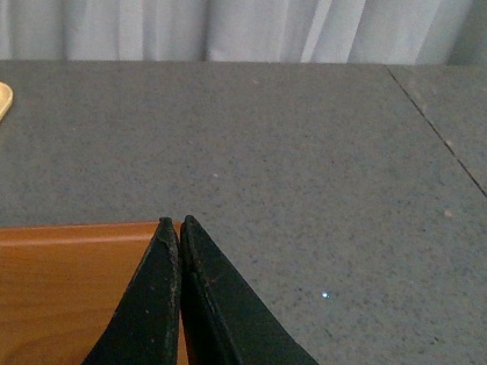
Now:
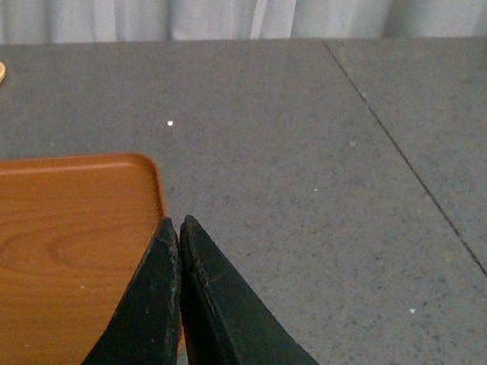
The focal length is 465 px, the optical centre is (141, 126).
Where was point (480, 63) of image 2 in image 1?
out of view
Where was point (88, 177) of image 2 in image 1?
[119, 253]
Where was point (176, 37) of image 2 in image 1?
[213, 58]
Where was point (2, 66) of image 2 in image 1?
[10, 90]
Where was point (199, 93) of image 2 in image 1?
[247, 133]
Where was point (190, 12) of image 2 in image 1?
[232, 30]
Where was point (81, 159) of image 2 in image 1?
[110, 229]
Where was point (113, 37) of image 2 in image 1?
[139, 55]
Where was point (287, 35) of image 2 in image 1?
[344, 59]
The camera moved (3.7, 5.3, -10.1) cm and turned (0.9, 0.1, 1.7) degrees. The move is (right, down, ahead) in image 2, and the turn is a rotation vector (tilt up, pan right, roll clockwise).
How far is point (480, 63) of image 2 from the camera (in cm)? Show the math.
In image 1: out of view, so can't triangulate
Depth: about 64.9 cm
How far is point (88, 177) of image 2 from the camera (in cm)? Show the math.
In image 1: (119, 253)
Lens distortion: small
With the camera's turn undone = (119, 253) rotated by (-0.9, -0.1, -1.7) degrees = (122, 262)
Disparity in y = 262 - 177 = 85 px
Pixels from centre = 262 - 126 = 136 px
Depth = (focal length * move down - pixels from centre * move ahead) / disparity = (465 * 5.3 - 136 * (-10.1)) / 85 = (2464.5 - (-1373.6)) / 85 = 3838.1 / 85 = 45.2 cm
